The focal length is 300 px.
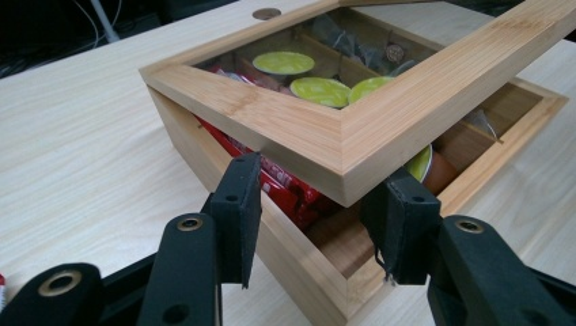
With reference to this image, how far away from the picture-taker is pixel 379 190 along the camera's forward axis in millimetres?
83

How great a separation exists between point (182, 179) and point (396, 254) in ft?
0.761

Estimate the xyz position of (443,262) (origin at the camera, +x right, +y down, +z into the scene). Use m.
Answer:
(0.034, 0.022, 0.064)

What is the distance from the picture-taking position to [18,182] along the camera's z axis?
27.5cm

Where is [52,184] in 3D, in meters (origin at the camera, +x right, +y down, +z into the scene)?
(-0.220, 0.019, 0.272)

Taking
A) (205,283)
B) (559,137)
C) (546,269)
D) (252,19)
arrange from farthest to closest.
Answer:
(252,19)
(559,137)
(546,269)
(205,283)

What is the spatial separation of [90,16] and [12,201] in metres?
1.899

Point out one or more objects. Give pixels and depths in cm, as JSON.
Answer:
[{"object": "lid", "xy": [299, 129], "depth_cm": 9.5}]

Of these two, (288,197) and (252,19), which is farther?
(252,19)

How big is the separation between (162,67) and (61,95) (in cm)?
22.6

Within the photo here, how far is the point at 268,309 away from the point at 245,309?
0.015 meters

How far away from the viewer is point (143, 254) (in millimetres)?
223

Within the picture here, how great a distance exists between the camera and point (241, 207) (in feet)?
0.238

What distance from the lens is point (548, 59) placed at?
372mm

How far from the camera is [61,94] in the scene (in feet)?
1.207

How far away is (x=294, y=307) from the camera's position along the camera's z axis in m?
0.195

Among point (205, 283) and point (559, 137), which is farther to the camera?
point (559, 137)

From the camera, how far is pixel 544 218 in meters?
0.230
